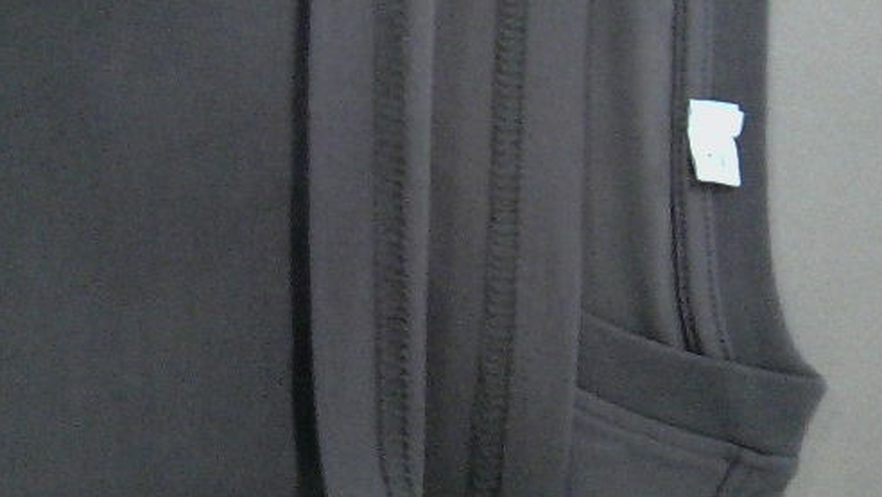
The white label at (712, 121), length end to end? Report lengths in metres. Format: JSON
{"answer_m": 0.019}
